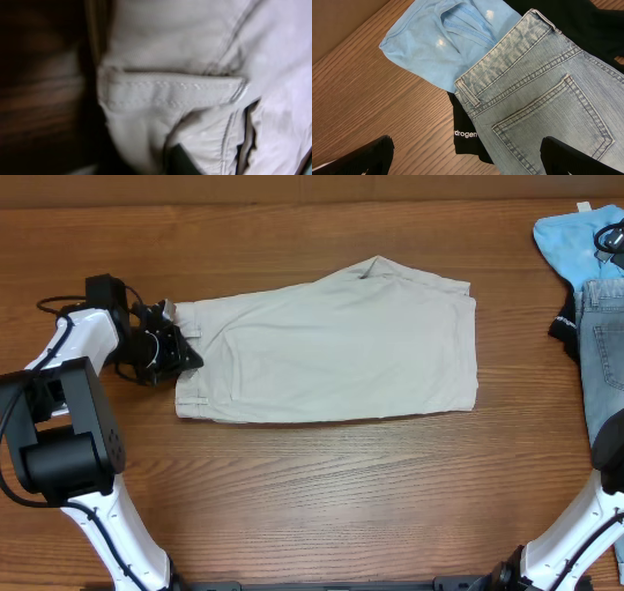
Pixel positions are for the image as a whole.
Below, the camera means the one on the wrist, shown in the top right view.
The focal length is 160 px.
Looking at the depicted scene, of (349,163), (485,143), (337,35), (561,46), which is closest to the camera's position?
(349,163)

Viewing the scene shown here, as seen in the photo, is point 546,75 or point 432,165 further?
point 432,165

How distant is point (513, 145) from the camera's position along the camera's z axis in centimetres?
23.3

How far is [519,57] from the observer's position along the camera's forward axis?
0.227m

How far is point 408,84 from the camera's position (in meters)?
0.294

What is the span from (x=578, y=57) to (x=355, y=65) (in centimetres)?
38.2

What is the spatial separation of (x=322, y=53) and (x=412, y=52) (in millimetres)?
193

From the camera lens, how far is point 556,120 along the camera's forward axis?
22.0cm

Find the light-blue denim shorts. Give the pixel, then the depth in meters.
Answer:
[546,87], 0.221 meters

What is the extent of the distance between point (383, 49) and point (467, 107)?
0.611 feet

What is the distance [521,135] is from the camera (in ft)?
0.755

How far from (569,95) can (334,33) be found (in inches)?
16.35

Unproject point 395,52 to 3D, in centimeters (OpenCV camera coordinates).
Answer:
(-12.9, -6.3, 28.8)

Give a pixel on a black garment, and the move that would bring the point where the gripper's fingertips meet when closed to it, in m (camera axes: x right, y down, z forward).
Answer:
(464, 127), offset (-0.003, 0.032, 0.166)

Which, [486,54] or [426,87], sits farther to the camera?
[426,87]

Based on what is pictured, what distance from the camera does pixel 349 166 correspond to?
6.1 centimetres

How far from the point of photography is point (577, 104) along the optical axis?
215 mm

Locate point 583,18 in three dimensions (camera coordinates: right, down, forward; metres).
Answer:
(0.184, -0.108, 0.248)

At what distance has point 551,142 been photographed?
0.276 feet
